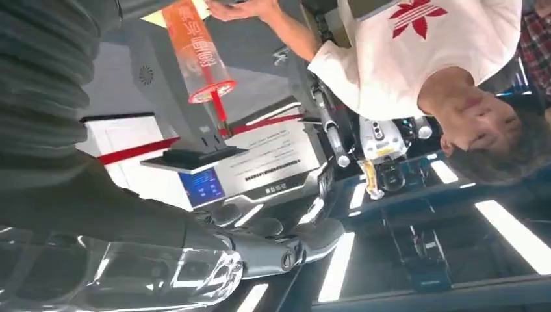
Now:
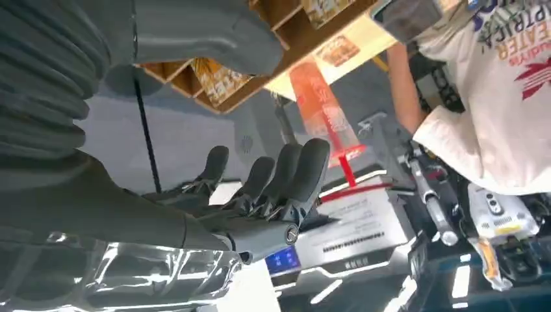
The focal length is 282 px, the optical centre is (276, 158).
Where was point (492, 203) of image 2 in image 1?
[377, 130]
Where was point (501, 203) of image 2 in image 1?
[383, 130]
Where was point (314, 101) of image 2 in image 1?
[183, 34]
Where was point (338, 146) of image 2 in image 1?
[209, 81]
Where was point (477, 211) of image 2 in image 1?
[365, 137]
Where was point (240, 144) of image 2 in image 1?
[137, 73]
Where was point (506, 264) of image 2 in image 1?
[382, 178]
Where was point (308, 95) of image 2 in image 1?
[178, 27]
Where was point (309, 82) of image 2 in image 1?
[179, 14]
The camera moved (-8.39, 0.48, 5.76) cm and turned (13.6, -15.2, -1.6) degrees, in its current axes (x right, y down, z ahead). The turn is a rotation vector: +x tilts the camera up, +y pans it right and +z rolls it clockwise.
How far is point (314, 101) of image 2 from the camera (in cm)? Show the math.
Match in image 1: (183, 34)
Lens distortion: small
Corrected for the turn = (183, 34) rotated by (-13.6, 15.2, 1.6) degrees = (267, 110)
Shift in x = 267 − 314 = -47 px
Pixels from centre = 267 − 276 = -9 px
Depth = (focal length × move right − pixels from centre × move ahead) / shift = (282 × (-8.39) − (-9) × 5.76) / (-47) = (-2365.98 − (-51.84)) / (-47) = -2314.14 / (-47) = 49.2 cm
